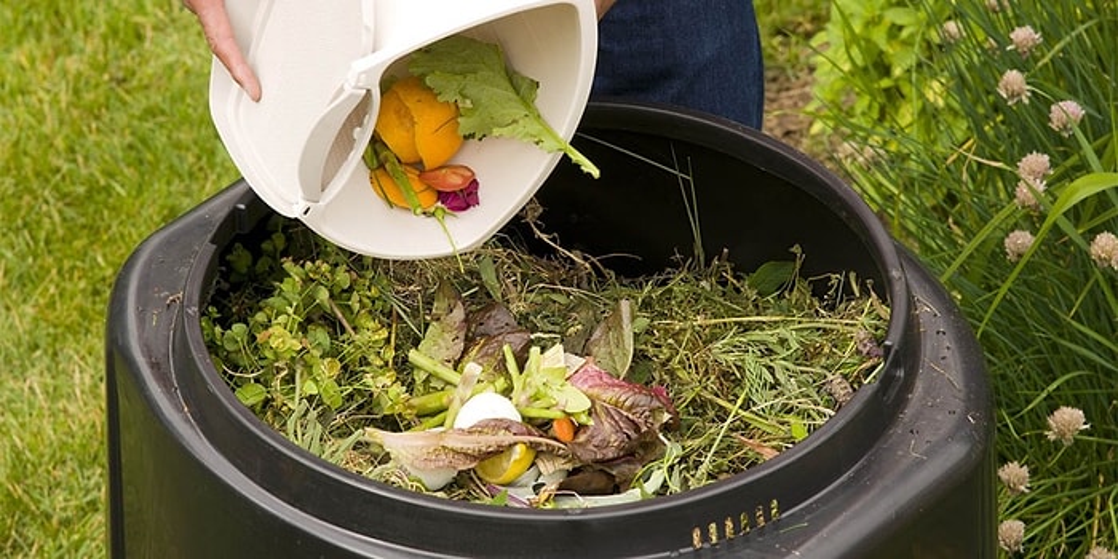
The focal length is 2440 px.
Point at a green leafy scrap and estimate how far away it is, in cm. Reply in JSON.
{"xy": [489, 95], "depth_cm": 175.4}
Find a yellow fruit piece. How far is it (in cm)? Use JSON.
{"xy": [419, 123], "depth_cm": 176.2}
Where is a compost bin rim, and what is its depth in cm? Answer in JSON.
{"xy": [606, 511], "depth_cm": 153.0}
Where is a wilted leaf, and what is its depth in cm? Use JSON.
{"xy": [459, 444], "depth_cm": 166.7}
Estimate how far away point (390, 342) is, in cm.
188.1
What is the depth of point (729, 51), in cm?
226.0
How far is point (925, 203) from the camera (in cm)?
231.3
